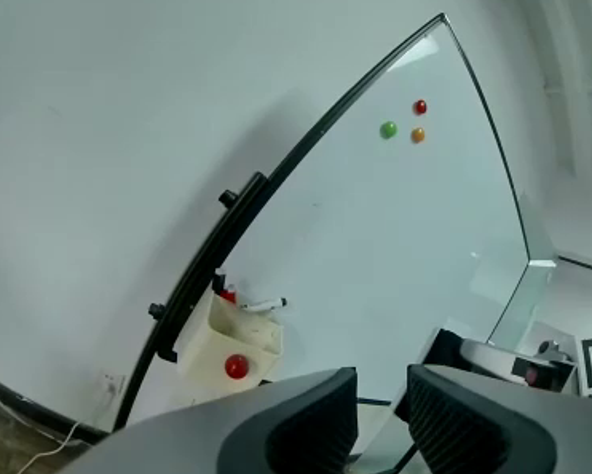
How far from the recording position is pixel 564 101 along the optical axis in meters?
1.078

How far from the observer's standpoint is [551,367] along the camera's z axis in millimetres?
126

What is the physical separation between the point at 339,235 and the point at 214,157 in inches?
9.30

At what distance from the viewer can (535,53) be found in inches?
40.94

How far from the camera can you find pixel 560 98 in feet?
3.580

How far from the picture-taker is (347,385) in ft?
0.297

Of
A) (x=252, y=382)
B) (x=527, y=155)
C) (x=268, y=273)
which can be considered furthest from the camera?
(x=527, y=155)

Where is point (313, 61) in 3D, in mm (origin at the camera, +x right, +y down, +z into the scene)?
(12, -281, 351)

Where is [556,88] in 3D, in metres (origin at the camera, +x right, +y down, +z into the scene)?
(2.016, -1.366, 1.084)

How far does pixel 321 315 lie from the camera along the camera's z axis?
0.455 metres

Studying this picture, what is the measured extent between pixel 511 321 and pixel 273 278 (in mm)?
1741

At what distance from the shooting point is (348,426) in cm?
9.0

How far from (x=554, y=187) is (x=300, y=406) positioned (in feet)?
9.639

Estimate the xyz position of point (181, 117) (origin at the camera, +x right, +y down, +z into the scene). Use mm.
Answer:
(-163, -161, 322)

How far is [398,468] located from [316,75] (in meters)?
1.566

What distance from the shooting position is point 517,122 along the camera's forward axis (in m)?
1.096

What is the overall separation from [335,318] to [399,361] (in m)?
0.298

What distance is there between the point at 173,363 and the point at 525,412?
0.459 meters

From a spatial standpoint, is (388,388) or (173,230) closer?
(173,230)

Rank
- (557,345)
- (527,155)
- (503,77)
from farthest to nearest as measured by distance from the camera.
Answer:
(527,155)
(503,77)
(557,345)

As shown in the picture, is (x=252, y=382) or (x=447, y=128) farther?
(x=447, y=128)

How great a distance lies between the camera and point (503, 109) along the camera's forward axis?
1022 millimetres

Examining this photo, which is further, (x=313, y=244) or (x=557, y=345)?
(x=313, y=244)
